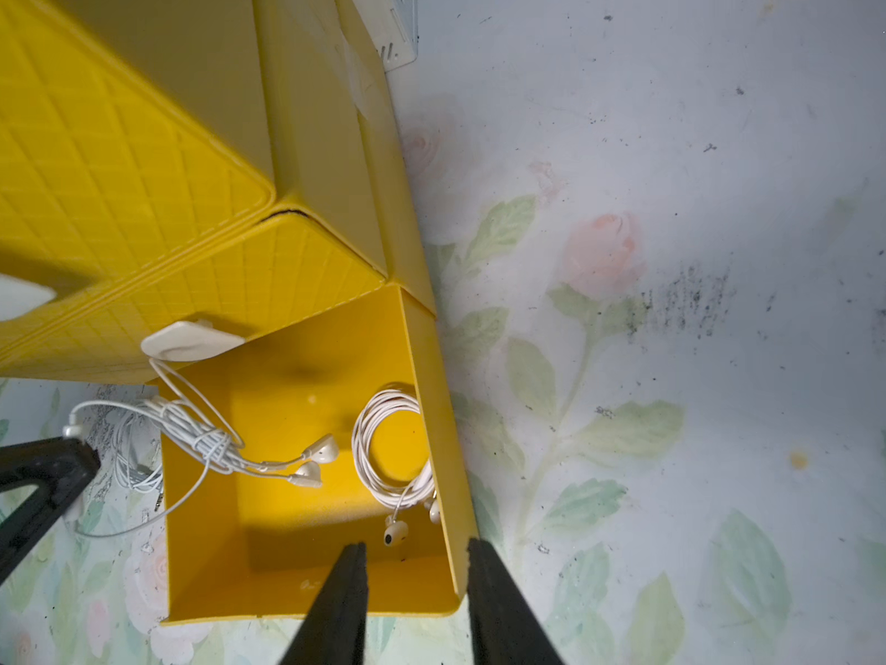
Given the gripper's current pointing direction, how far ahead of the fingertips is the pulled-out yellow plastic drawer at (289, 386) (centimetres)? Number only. 18.0
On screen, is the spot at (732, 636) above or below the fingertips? below
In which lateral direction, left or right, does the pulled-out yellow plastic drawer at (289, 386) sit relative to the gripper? left
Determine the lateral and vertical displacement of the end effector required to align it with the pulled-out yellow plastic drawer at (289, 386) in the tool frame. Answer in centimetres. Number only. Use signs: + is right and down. -9.2, 6.7
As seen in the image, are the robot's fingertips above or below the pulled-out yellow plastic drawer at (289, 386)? below
